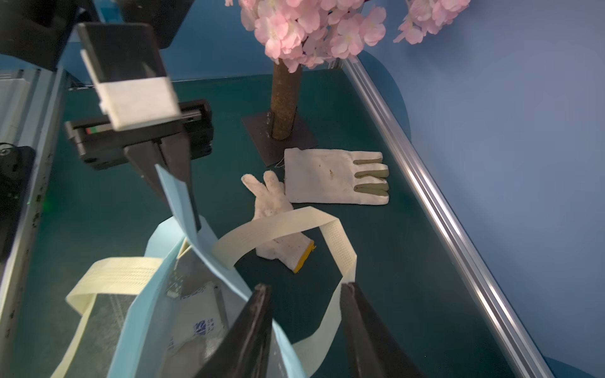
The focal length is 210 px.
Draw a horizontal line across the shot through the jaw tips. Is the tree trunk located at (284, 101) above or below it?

Above

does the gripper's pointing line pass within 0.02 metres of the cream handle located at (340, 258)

No

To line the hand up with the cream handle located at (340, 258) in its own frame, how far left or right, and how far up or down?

0.029 metres right, then 0.038 metres down

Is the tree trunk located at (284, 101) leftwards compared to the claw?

Yes

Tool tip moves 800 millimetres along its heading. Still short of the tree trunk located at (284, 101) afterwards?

No

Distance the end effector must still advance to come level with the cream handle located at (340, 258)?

0.060 metres

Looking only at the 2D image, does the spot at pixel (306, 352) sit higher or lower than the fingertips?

Lower

